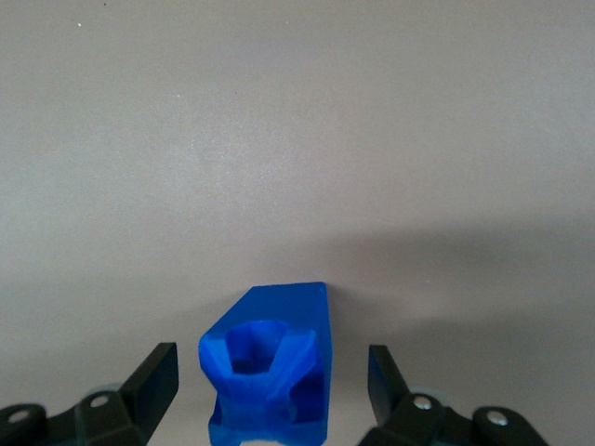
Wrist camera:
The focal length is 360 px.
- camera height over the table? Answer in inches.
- 8.2 inches
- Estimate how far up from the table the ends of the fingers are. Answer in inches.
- 2.3 inches
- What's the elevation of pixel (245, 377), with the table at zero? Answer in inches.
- 3.4 inches
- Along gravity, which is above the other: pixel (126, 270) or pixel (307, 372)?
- pixel (307, 372)
